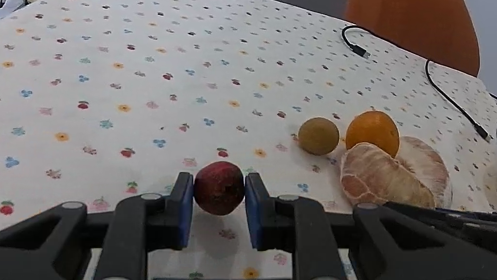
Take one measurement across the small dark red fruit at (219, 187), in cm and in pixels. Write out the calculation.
Actual size ≈ 2.3 cm
Edges: (219, 161), (219, 216)
Size in pixels = 216 − 161 = 55 px
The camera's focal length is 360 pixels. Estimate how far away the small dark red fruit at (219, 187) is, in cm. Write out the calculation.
Depth = focal length × actual size ÷ size in pixels = 360 × 2.3 ÷ 55 = 15.1 cm
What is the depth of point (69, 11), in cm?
30.3
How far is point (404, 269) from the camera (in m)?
0.06
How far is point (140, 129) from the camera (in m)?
0.21
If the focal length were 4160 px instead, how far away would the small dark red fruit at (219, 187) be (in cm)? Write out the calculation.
Depth = focal length × actual size ÷ size in pixels = 4160 × 2.3 ÷ 55 = 174.0 cm
